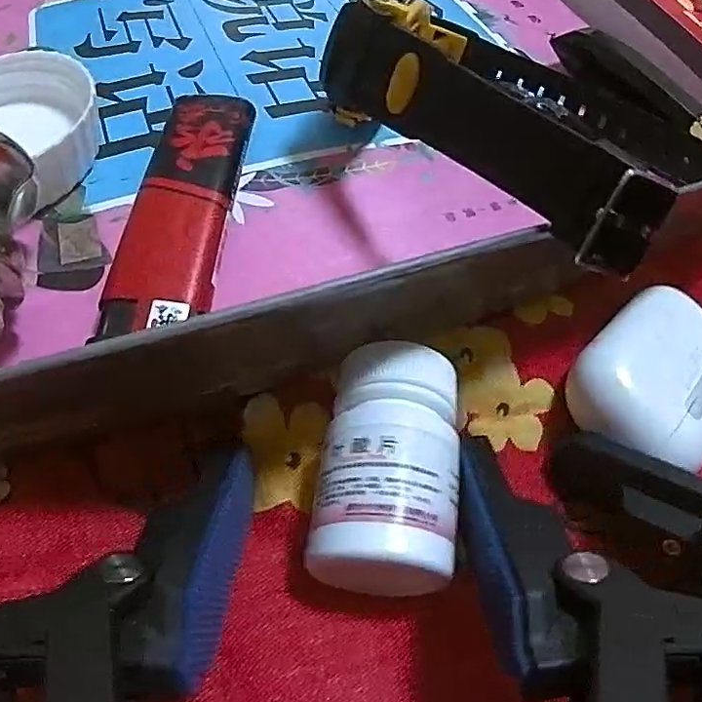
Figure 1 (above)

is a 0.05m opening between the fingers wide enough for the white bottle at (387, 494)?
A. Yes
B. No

A. Yes

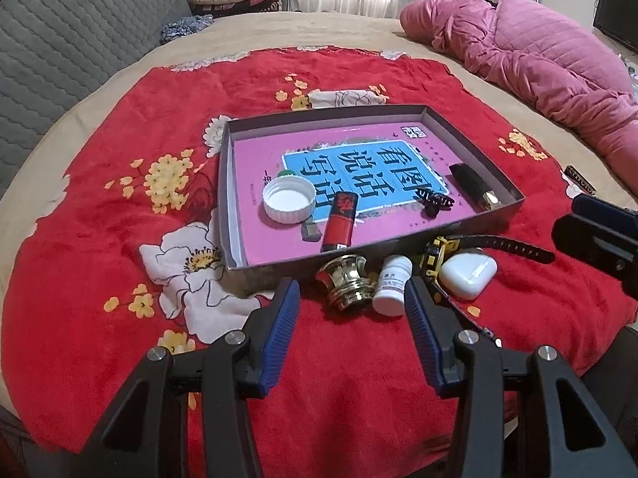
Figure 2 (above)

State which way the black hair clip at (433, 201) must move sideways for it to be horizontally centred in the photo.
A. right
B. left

B. left

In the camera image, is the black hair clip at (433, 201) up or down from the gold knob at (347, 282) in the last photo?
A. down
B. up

B. up

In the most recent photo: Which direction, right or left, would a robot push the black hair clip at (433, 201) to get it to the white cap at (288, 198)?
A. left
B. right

A. left

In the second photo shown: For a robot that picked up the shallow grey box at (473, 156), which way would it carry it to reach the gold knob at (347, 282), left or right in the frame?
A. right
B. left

B. left

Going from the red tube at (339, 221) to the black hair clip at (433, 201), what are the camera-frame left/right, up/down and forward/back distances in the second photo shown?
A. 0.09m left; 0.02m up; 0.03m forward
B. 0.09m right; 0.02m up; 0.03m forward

B. 0.09m right; 0.02m up; 0.03m forward

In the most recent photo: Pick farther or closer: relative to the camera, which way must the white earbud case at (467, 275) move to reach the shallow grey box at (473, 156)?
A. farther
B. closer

A. farther

